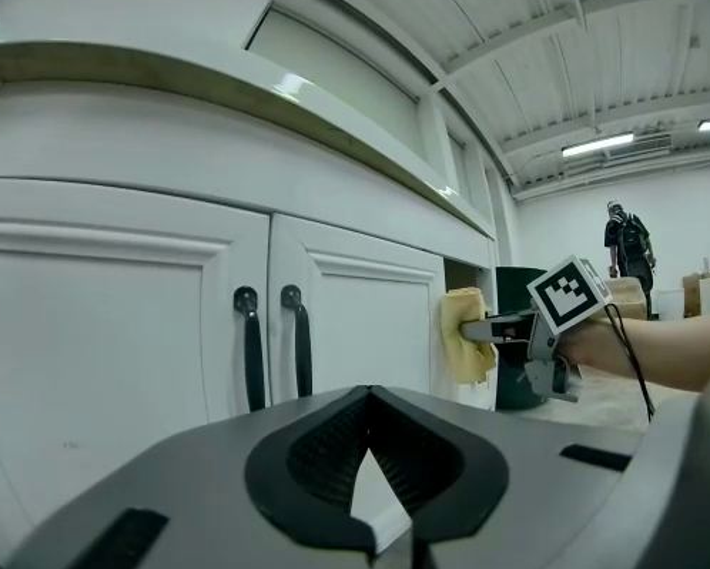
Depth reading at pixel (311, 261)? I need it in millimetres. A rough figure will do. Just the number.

196

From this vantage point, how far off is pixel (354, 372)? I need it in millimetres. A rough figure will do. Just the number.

221

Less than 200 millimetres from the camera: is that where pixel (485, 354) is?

no

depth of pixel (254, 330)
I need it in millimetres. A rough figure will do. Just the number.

140

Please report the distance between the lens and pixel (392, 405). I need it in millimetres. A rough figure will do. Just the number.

86

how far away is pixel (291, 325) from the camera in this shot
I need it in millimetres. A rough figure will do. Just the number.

177

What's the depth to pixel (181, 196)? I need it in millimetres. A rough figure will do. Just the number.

129

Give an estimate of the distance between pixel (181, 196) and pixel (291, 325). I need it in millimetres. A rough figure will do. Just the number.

134

